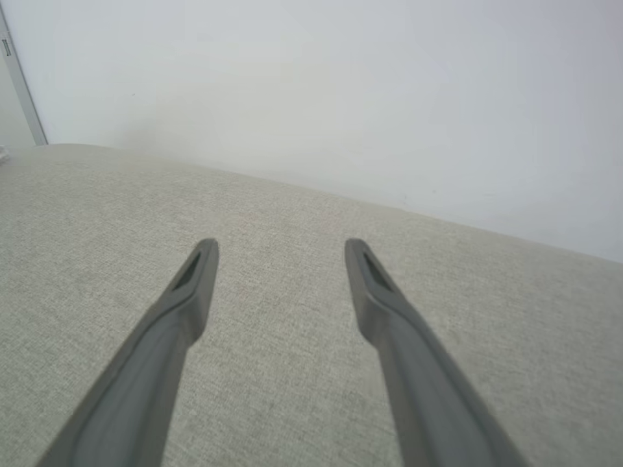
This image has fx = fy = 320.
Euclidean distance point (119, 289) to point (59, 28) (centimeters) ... 74.7
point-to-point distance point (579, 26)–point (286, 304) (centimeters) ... 44.9
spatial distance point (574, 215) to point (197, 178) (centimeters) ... 50.9
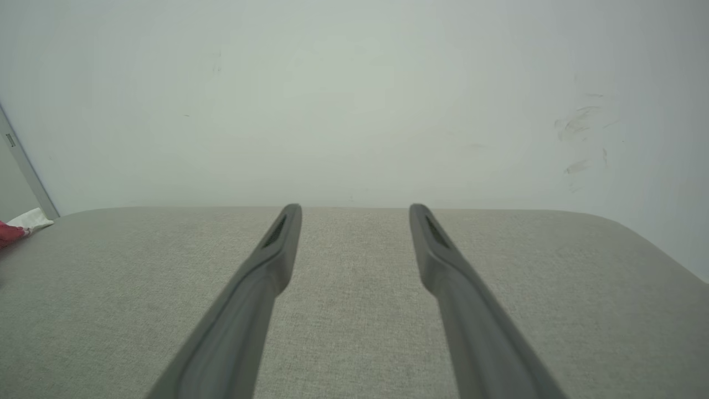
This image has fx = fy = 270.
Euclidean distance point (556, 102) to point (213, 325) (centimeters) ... 65.1
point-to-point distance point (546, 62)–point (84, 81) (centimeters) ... 101.8
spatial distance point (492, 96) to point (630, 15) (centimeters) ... 25.6
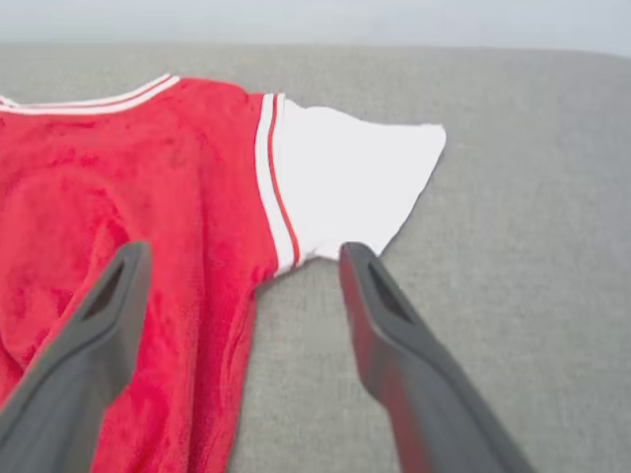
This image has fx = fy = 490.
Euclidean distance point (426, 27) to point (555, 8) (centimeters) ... 14.0
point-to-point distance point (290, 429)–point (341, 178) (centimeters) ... 16.3
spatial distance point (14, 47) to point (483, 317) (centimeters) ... 47.9
